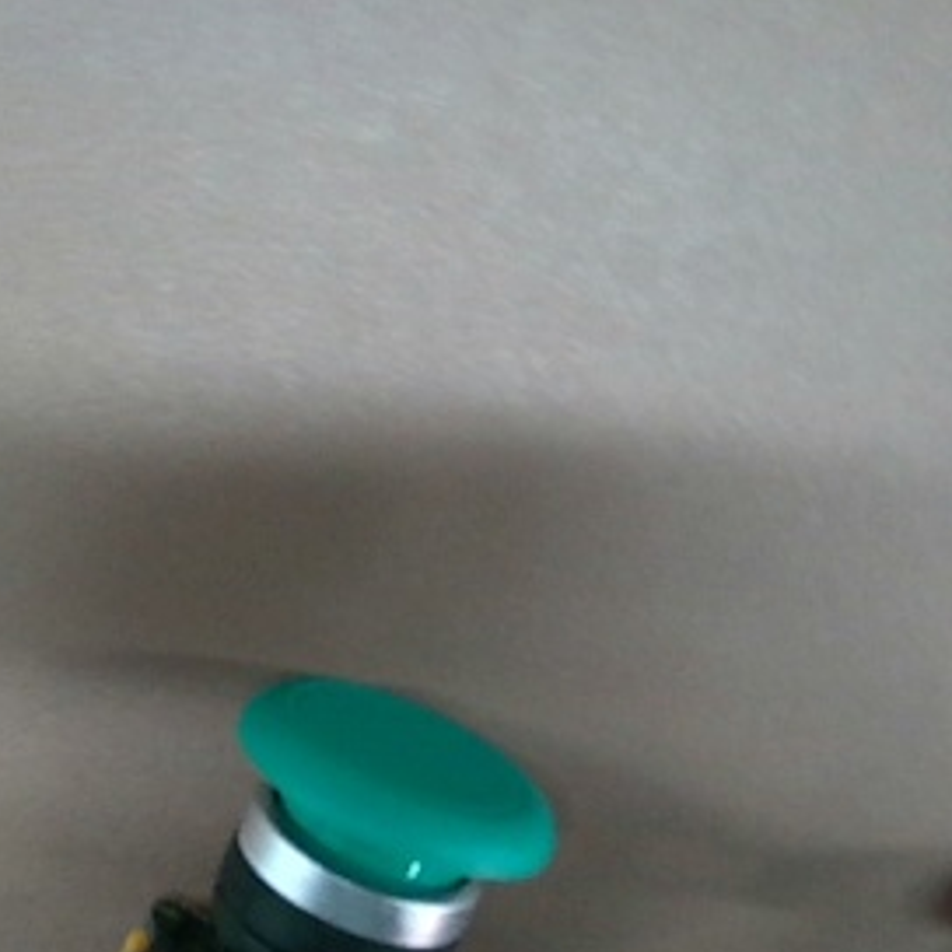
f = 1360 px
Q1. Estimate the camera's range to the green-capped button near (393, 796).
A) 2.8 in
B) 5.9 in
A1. B) 5.9 in

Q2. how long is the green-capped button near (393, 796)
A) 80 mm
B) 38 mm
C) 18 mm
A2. B) 38 mm

